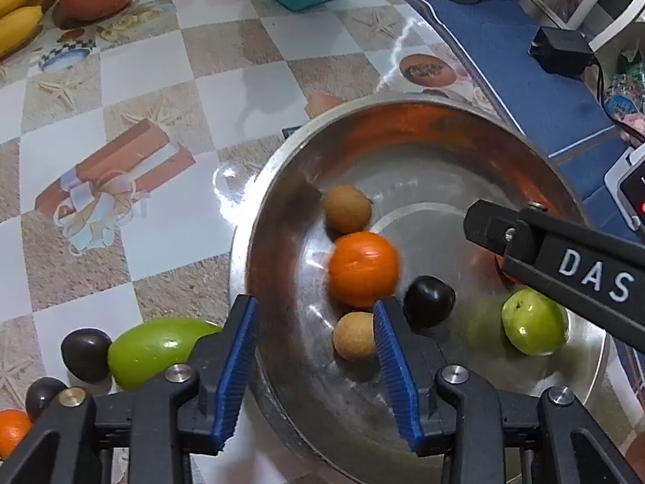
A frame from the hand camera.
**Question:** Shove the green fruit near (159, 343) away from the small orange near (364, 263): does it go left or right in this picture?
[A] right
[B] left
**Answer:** B

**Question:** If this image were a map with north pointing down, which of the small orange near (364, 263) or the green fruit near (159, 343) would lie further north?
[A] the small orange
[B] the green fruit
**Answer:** B

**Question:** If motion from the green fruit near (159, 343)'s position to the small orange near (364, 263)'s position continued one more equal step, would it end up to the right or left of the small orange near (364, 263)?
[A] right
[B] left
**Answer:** A

